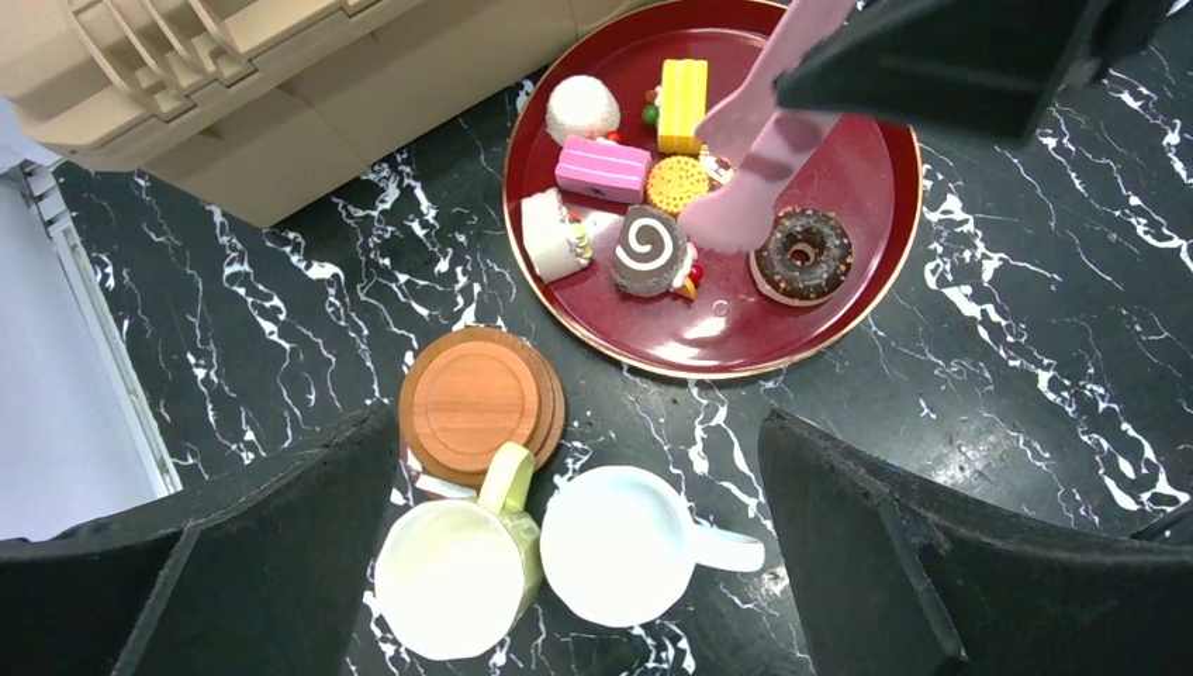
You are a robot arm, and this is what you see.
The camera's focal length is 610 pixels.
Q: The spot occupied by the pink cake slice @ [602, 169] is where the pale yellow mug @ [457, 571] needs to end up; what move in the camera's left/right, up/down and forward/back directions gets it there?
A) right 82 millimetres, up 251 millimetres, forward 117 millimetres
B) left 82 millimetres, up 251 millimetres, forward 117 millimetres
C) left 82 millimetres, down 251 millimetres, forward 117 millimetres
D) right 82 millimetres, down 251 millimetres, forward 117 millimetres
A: A
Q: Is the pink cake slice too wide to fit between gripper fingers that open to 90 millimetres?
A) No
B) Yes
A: A
